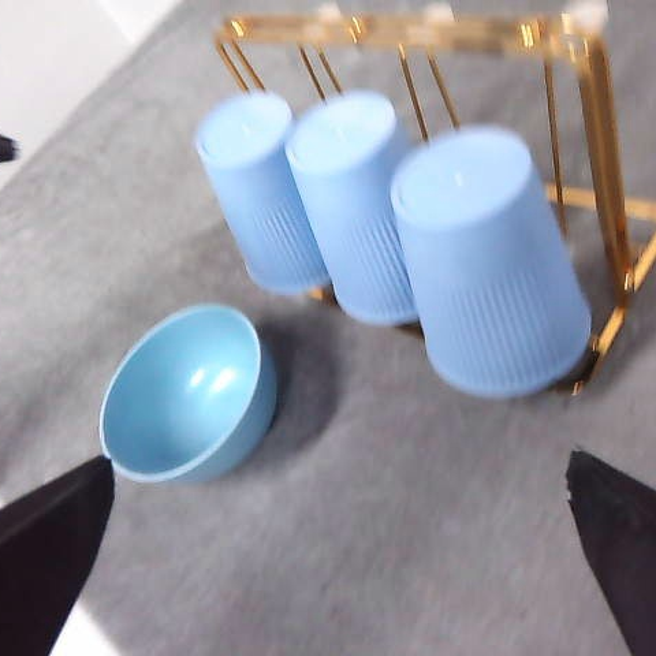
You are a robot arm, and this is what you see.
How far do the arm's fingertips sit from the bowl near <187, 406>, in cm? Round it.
It measures 32 cm.
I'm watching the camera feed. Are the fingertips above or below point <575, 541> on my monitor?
In the image, the fingertips are above point <575, 541>.
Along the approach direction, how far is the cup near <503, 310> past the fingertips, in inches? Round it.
Around 5 in forward.
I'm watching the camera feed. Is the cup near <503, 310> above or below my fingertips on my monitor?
The cup near <503, 310> appears above the fingertips in the image.
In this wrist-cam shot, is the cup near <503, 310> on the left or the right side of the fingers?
The cup near <503, 310>? right.
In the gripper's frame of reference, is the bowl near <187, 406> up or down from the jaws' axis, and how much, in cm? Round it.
You'd move 13 cm down.
